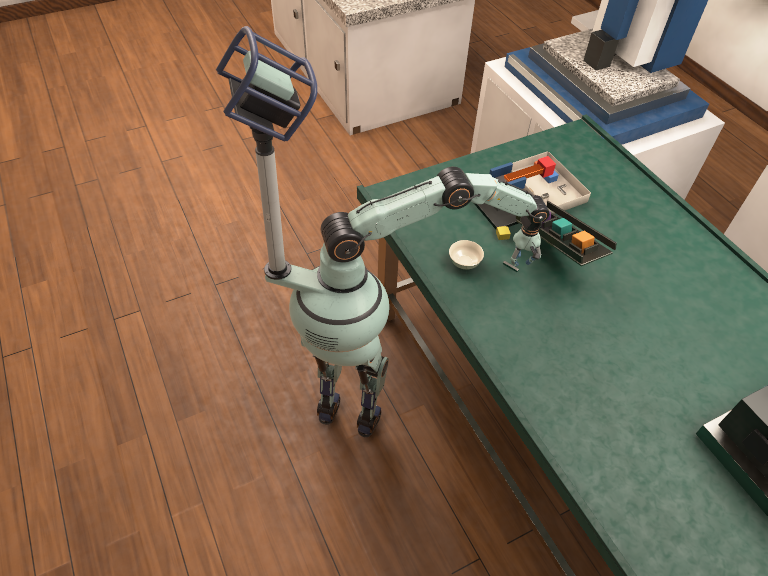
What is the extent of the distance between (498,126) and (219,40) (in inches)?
99.46

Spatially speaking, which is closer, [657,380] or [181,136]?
[657,380]

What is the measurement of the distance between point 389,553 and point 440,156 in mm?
2467

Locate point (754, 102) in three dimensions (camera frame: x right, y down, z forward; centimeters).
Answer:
(252.5, -126.4, 433.4)

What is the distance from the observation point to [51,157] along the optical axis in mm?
3962

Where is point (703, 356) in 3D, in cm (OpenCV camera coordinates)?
(109.2, 23.4, 217.3)

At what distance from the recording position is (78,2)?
5.104m

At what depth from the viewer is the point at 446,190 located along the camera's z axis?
1906mm

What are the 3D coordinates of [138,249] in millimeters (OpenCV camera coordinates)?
(-1349, -211, 3493)

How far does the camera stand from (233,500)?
2.626 m

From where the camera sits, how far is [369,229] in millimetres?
1930

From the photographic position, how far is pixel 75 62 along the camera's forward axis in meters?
4.634

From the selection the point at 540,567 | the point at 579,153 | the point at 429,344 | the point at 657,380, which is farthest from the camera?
the point at 429,344

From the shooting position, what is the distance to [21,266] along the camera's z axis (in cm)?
339.5

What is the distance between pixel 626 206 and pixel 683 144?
30.09 inches

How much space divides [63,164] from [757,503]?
12.963 ft

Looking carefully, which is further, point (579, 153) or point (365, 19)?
point (365, 19)

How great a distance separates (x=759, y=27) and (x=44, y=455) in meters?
4.787

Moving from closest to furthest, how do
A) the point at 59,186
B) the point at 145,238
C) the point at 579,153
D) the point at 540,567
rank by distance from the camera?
the point at 540,567 < the point at 579,153 < the point at 145,238 < the point at 59,186

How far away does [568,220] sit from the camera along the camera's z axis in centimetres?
241.0

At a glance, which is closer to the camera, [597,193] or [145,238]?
[597,193]

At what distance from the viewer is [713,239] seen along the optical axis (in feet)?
8.296

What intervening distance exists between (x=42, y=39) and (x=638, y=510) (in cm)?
513.2
